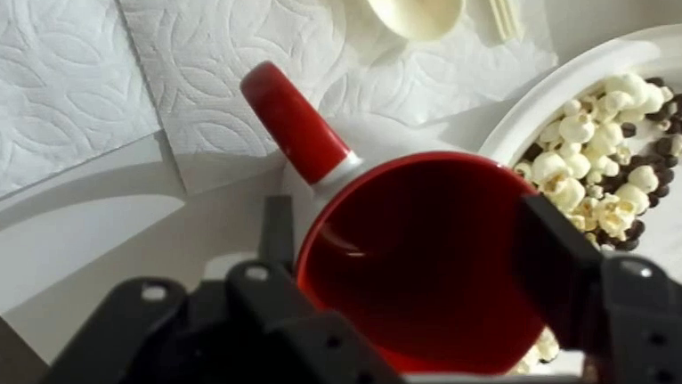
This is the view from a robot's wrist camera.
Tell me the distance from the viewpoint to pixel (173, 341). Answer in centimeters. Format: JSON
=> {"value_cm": 11.0}
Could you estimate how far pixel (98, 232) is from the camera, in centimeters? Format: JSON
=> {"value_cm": 29.2}
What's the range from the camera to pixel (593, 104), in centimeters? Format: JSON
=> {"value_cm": 30.2}
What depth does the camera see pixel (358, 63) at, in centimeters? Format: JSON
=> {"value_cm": 28.9}
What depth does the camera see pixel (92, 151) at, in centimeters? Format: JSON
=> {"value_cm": 27.8}
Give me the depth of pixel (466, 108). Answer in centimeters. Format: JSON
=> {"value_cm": 30.8}
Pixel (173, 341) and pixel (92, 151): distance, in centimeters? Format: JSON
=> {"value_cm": 19.2}
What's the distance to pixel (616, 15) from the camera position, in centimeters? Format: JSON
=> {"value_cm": 31.0}
